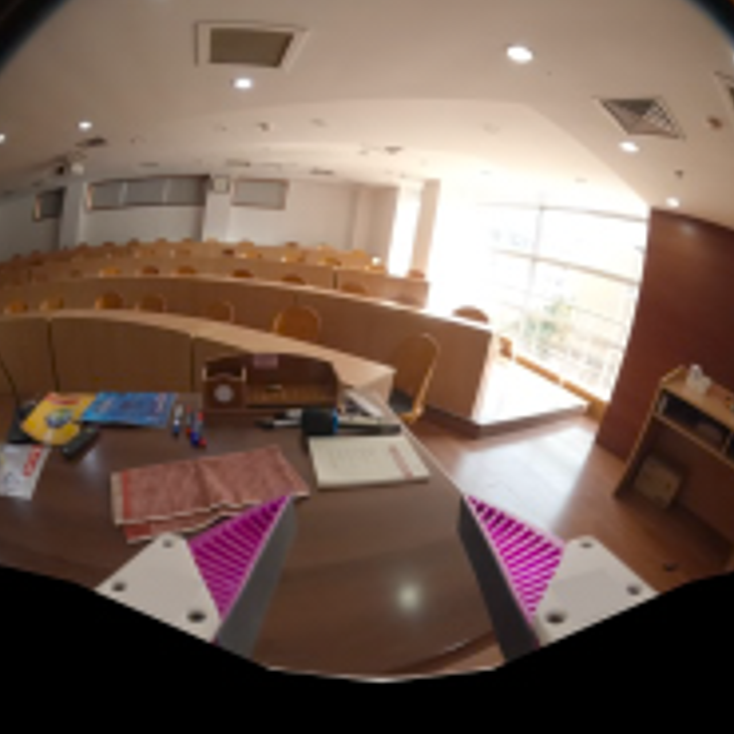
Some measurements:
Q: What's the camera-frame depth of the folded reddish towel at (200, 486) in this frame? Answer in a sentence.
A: The camera is 60.7 cm from the folded reddish towel at (200, 486).
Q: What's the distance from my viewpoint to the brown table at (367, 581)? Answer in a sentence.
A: I'd say 47.7 cm.
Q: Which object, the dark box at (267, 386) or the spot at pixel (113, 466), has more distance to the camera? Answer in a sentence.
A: I'd go with the dark box at (267, 386).
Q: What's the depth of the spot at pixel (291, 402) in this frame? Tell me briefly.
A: Roughly 97.5 cm from the viewpoint.
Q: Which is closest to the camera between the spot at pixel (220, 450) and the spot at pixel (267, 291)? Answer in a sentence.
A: The spot at pixel (220, 450) is closer.
